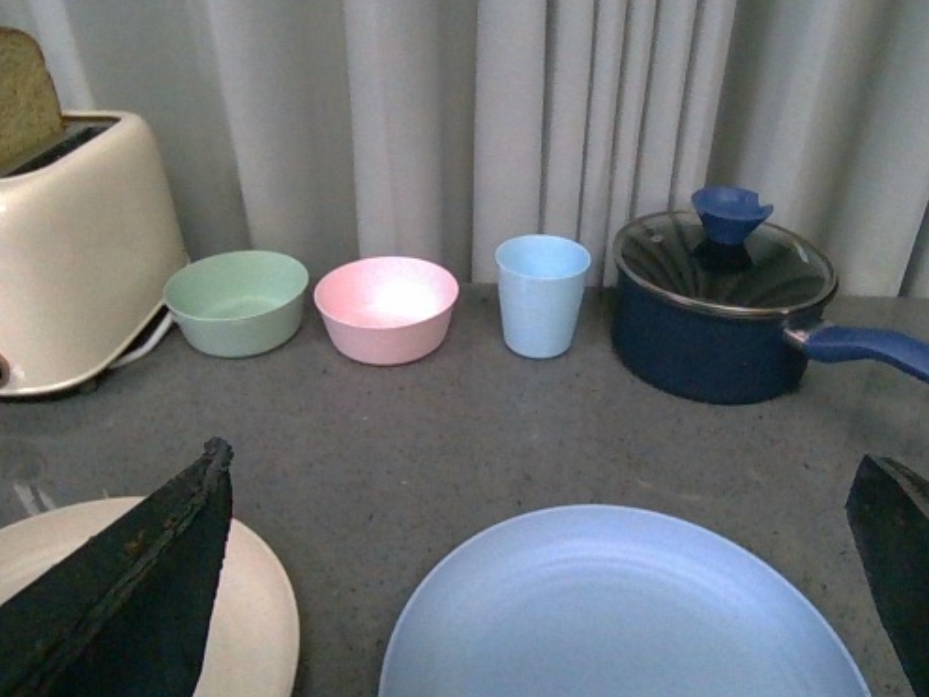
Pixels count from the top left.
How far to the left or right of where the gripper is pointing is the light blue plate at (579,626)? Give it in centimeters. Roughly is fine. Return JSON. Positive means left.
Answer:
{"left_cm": -5}
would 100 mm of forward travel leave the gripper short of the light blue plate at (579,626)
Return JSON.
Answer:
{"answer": true}
